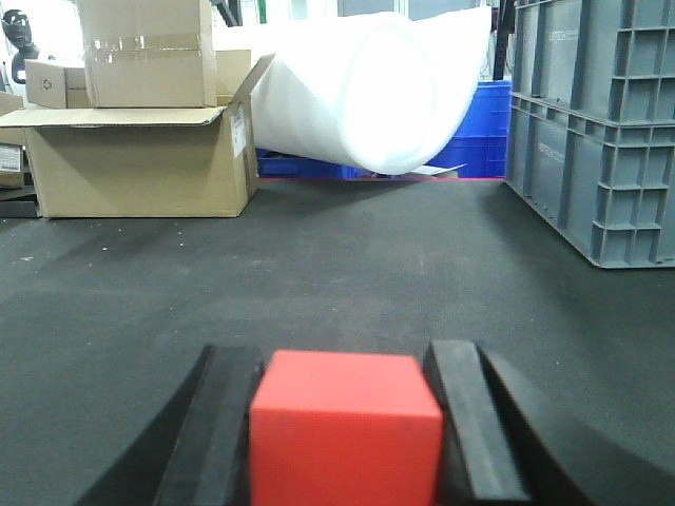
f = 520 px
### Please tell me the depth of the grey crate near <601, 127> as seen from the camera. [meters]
It's roughly 0.790 m from the lens.

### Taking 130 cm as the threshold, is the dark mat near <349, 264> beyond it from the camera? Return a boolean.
false

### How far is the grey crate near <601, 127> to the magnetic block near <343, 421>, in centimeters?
It comes to 83.1 cm.

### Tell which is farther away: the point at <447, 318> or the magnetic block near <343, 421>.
The point at <447, 318> is the more distant one.

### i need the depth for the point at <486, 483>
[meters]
Its depth is about 0.072 m.

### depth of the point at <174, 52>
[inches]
Approximately 40.5 in.

